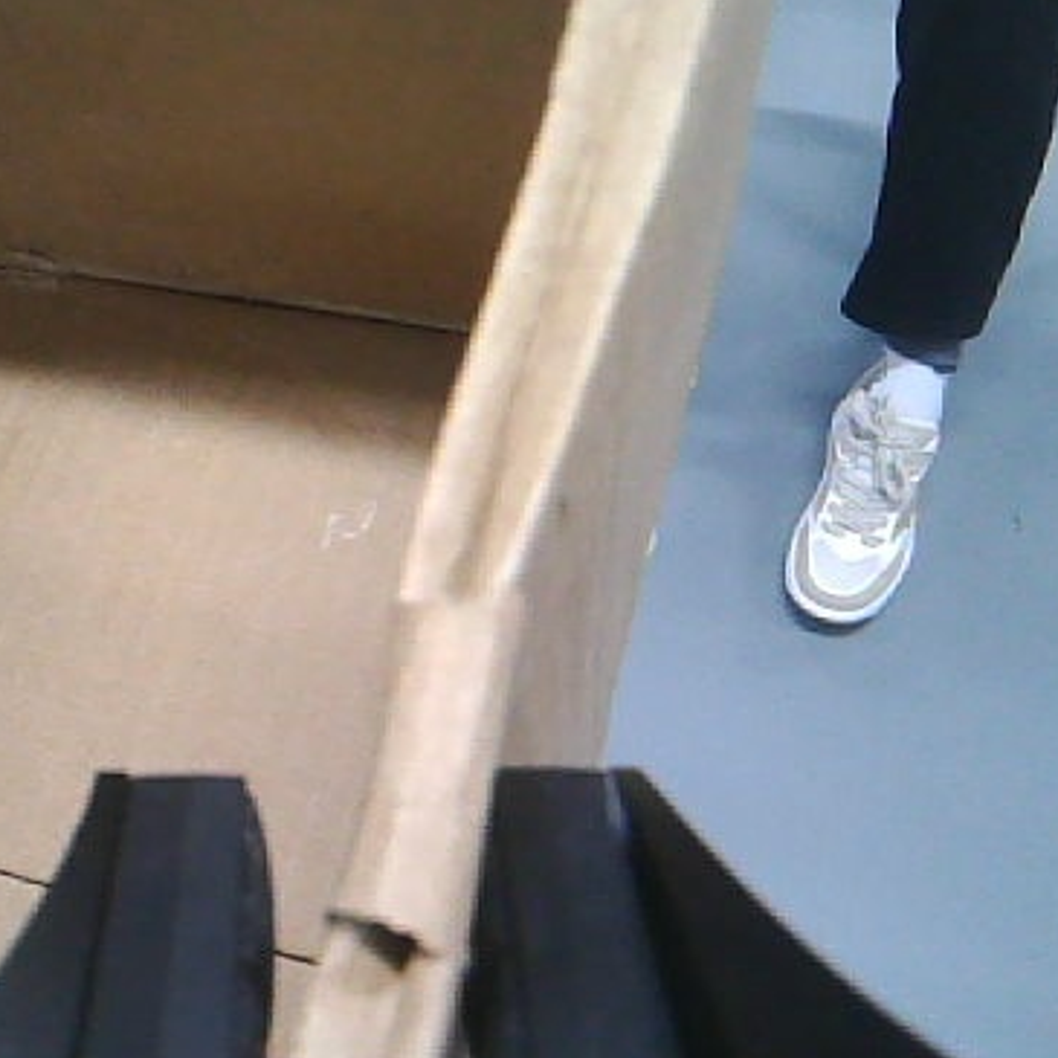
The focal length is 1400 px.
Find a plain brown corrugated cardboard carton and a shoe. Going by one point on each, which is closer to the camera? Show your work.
Plain brown corrugated cardboard carton: at (117, 331), depth ≈ 35.3 cm
Shoe: at (853, 543), depth ≈ 104.0 cm
Comparison: 35.3 < 104.0
Answer: plain brown corrugated cardboard carton
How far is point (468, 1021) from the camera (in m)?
0.094
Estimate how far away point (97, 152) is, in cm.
32.9
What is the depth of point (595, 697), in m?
0.181
